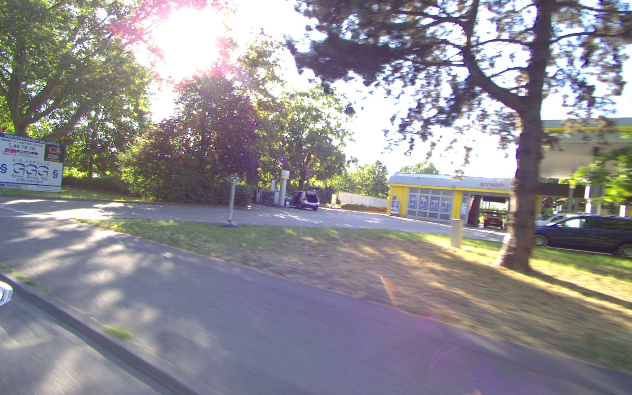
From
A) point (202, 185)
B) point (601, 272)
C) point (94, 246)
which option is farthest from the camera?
point (202, 185)

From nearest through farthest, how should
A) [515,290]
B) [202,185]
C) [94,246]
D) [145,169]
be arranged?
[515,290] < [94,246] < [145,169] < [202,185]

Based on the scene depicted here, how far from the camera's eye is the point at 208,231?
9557mm

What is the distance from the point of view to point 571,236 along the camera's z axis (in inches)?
487

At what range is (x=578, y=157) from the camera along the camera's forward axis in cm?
1808

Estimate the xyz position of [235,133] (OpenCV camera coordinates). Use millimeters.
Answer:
(-4918, -4191, 19477)

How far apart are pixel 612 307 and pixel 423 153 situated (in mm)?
6421

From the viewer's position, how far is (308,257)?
735 centimetres

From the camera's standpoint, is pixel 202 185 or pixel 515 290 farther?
pixel 202 185

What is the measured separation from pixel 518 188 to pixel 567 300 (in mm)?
2671

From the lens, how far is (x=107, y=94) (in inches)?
603

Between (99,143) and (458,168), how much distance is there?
31205 mm

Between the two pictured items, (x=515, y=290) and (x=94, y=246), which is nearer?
(x=515, y=290)

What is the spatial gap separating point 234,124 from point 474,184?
20941mm

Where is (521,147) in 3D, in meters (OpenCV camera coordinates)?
(4.86, -1.36, 7.74)

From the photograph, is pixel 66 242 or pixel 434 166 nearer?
pixel 66 242

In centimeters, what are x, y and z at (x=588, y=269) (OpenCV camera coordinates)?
(718, 161, 861)

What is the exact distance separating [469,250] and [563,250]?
504 cm

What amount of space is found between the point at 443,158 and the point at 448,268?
15.0 feet

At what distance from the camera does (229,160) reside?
1999cm

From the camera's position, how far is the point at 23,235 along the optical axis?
772 centimetres

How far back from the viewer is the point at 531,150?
24.9 feet

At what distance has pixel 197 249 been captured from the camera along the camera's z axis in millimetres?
7039
